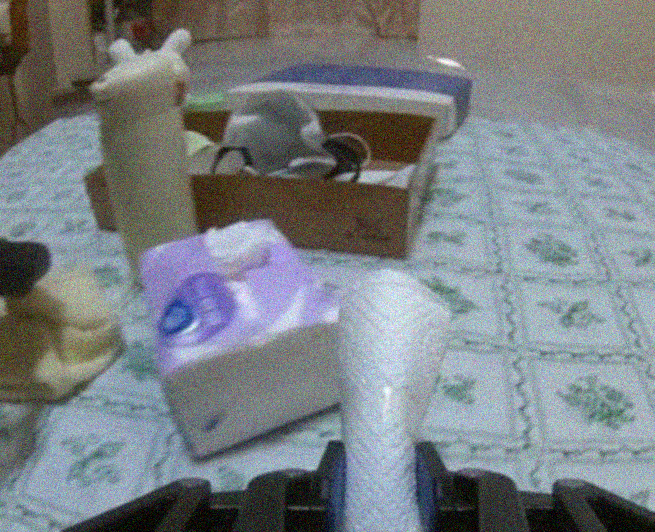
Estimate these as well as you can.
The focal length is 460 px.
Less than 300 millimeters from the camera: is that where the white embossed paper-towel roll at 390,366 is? Yes.
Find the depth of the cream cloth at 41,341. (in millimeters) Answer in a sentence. The camera is 278 millimeters from the cream cloth at 41,341.
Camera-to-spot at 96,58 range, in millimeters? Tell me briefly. 1789 millimeters, roughly.
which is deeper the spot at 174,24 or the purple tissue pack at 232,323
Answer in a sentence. It would be the spot at 174,24.
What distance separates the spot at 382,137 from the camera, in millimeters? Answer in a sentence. I'd say 542 millimeters.
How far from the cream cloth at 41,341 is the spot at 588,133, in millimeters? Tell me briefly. Estimated: 819 millimeters.
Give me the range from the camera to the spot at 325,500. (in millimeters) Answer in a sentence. The camera is 90 millimeters from the spot at 325,500.
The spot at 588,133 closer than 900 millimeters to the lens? Yes.
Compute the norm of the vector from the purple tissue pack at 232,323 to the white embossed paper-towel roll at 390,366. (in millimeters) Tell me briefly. roughly 96 millimeters
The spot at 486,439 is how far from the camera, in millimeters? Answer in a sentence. The depth is 225 millimeters.
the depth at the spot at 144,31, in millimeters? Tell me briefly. Estimated at 2041 millimeters.
